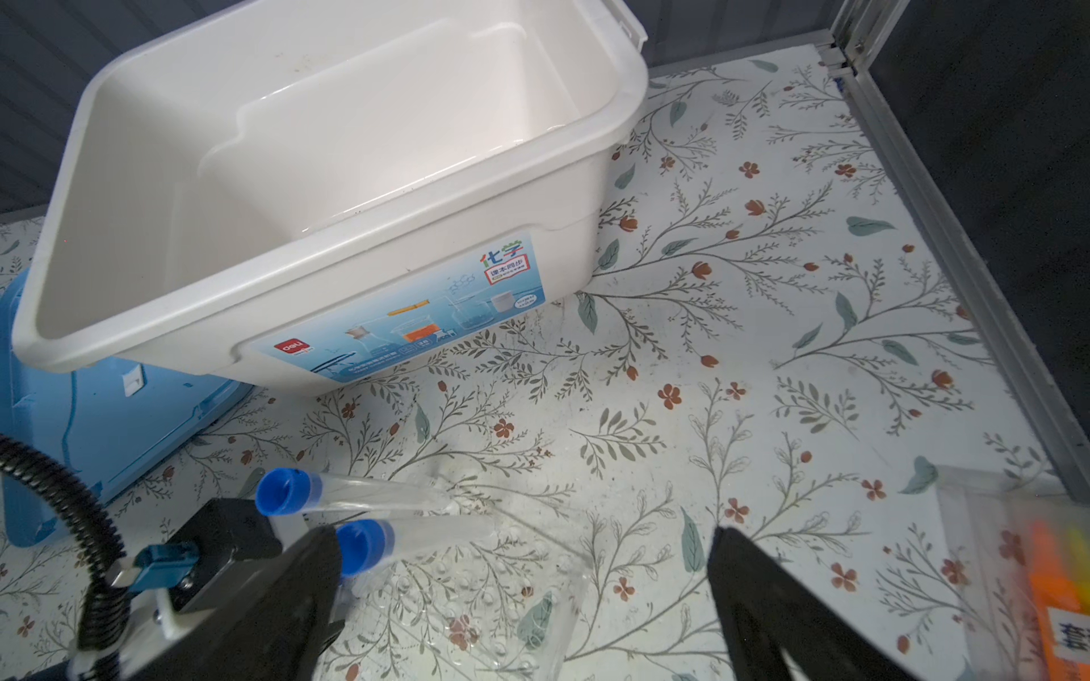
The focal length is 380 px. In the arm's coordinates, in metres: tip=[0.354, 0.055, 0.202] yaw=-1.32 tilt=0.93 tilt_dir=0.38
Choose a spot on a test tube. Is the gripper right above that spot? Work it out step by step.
Test tube: at (293, 490)
Spot straight below the gripper: (569, 537)
Error right in the image ≈ -0.089 m
Error up in the image ≈ 0.017 m
Image right, in the arm's axes = (cos(yaw), sin(yaw)) = (cos(-1.32), sin(-1.32)) = (0.248, -0.969)
Image up, in the arm's axes = (-sin(yaw), cos(yaw)) = (0.969, 0.248)
Move = error right * image right + error up * image up = -0.089 * (0.248, -0.969) + 0.017 * (0.969, 0.248) = (-0.006, 0.090) m
Target = tip + move = (0.354, 0.055) + (-0.006, 0.090) = (0.348, 0.145) m
Distance to move = sqrt((-0.006)^2 + 0.090^2) = 0.090 m
Lined up (within 0.02 m)? 0.090 >= 0.02, so no
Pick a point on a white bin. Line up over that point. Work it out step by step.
White bin: at (331, 183)
Spot straight below the gripper: (569, 537)
Error right in the image ≈ -0.214 m
Error up in the image ≈ 0.294 m
Image right, in the arm's axes = (cos(yaw), sin(yaw)) = (cos(-1.32), sin(-1.32)) = (0.248, -0.969)
Image up, in the arm's axes = (-sin(yaw), cos(yaw)) = (0.969, 0.248)
Move = error right * image right + error up * image up = -0.214 * (0.248, -0.969) + 0.294 * (0.969, 0.248) = (0.232, 0.280) m
Target = tip + move = (0.354, 0.055) + (0.232, 0.280) = (0.586, 0.335) m
Distance to move = sqrt(0.232^2 + 0.280^2) = 0.364 m
Lined up before the move (within 0.02 m)? 0.364 >= 0.02, so no
